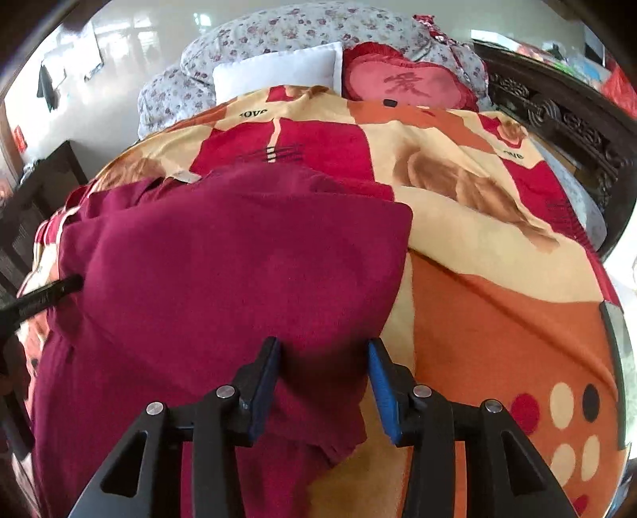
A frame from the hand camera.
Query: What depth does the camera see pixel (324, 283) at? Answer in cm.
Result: Approx. 11.9 cm.
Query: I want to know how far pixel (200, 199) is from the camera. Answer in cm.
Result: Approx. 14.5 cm.
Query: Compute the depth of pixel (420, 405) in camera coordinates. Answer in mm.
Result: Approx. 69 mm.
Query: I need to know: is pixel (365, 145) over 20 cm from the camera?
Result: Yep.
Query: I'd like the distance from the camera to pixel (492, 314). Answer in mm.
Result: Approx. 145 mm.
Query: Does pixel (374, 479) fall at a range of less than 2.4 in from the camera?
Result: Nope.
